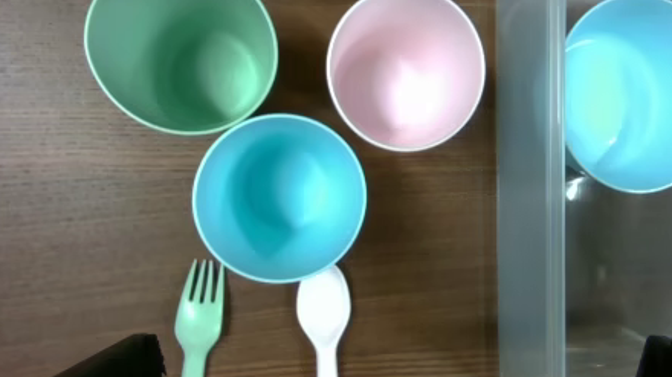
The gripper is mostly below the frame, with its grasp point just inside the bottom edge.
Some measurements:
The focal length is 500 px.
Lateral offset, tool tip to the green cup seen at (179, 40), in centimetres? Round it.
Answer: left 12 cm
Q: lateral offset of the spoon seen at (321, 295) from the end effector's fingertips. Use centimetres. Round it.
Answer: left 5 cm
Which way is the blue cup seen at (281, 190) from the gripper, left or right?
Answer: left
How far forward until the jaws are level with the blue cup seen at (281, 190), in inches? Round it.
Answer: approx. 8 in
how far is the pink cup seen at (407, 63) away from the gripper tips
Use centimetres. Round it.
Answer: approx. 24 cm
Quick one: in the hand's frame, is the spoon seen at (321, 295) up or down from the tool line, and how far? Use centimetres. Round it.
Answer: down 12 cm
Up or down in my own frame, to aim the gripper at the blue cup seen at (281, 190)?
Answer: down
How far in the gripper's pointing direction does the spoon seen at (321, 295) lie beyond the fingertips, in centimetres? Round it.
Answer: approx. 17 cm
